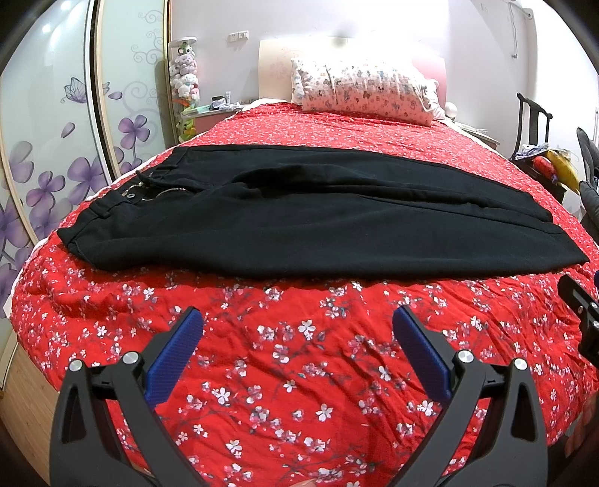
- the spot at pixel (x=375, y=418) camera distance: 0.099 meters
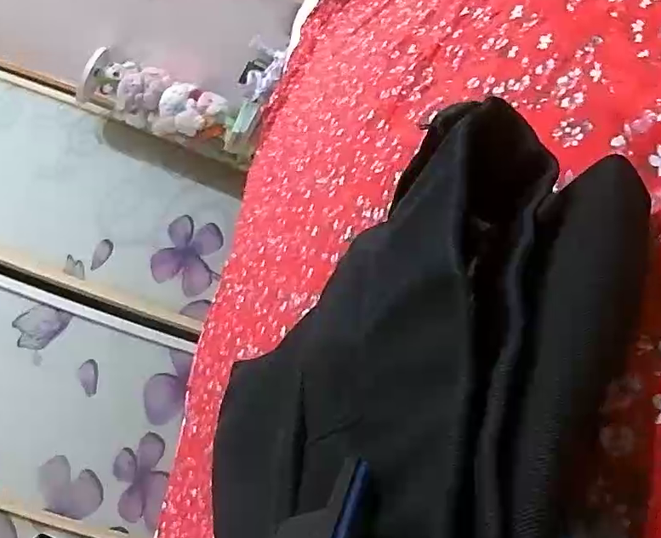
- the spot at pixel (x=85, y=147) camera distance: 2.082 meters
